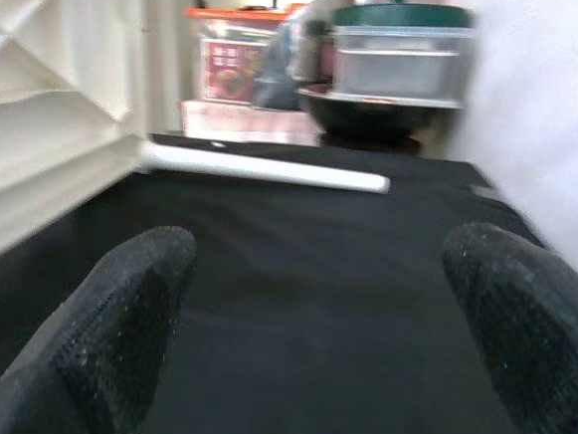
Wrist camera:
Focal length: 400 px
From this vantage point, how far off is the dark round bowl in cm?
roughly 81.9 centimeters
